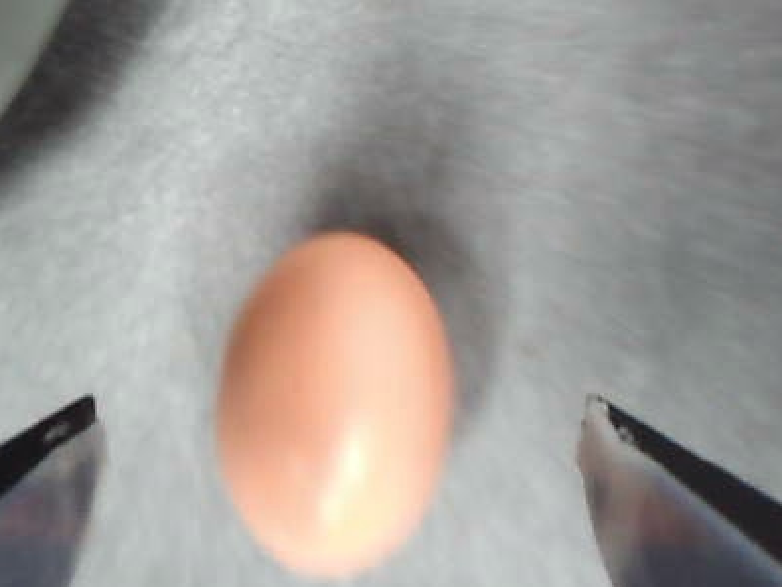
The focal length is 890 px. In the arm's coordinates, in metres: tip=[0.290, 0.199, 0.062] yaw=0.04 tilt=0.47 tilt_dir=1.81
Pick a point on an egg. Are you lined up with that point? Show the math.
Egg: pixel (336, 402)
Spot straight below the gripper: (352, 409)
Error right in the image ≈ -0.003 m
Error up in the image ≈ 0.001 m
Image right, in the arm's axes = (cos(yaw), sin(yaw)) = (cos(0.04), sin(0.04)) = (0.999, 0.040)
Image up, in the arm's axes = (-sin(yaw), cos(yaw)) = (-0.040, 0.999)
Move = error right · image right + error up · image up = -0.003 · (0.999, 0.040) + 0.001 · (-0.040, 0.999) = (-0.003, 0.001) m
Target = tip + move = (0.290, 0.199) + (-0.003, 0.001) = (0.287, 0.200) m
Length of the move = √((-0.003)² + 0.001²) = 0.003 m
Lined up (within 0.02 m)? 0.003 < 0.02, so yes
